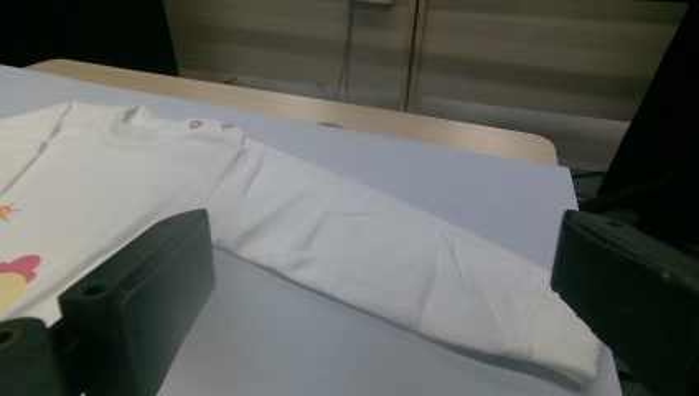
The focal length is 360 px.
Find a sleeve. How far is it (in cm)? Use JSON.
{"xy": [299, 220], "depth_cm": 26.2}
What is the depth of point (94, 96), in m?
0.43
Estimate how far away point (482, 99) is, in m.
1.41
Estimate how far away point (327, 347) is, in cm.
18.9
